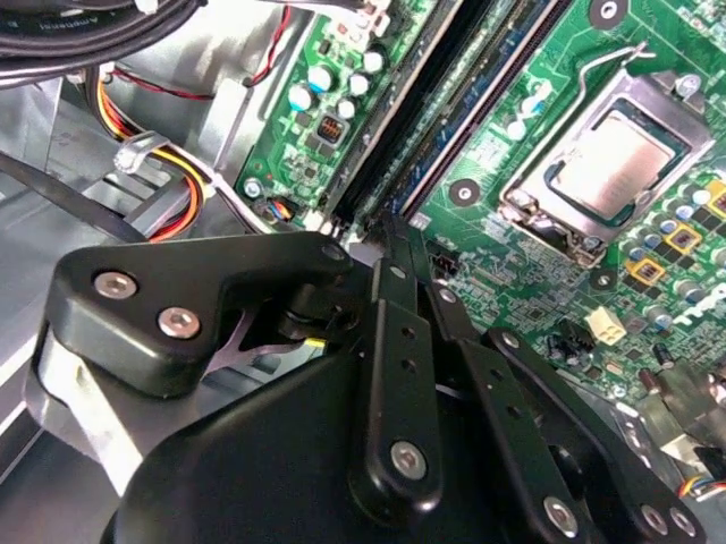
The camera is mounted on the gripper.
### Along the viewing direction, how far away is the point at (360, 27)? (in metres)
0.129 metres.

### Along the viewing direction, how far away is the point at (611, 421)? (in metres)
0.233 metres.

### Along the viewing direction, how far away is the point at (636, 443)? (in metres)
0.225 metres.

